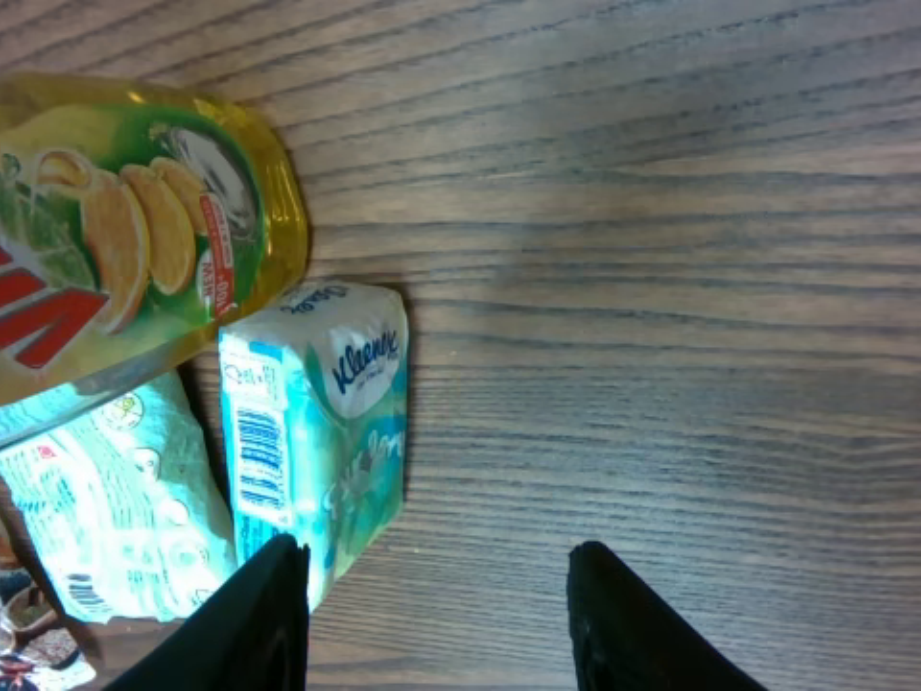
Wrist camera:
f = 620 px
If I add a logo on one half, which half keeps it off the snack pouch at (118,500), right or left? -> right
Panning a tight window horizontally from the small teal packet at (317,352) toward the snack pouch: is that a pan to the right or left? -> left
If the small teal packet at (317,352) and the snack pouch swapped places, would the small teal packet at (317,352) end up farther from the camera than it is now? -> yes
Starting a slow downward pan at the top of the picture, which would a viewer see before the other: the small teal packet at (317,352) or the snack pouch? -> the small teal packet
Adding atmospheric haze in post, where far objects fade toward gray, which of the small teal packet at (317,352) or the snack pouch would fade more toward gray? -> the snack pouch
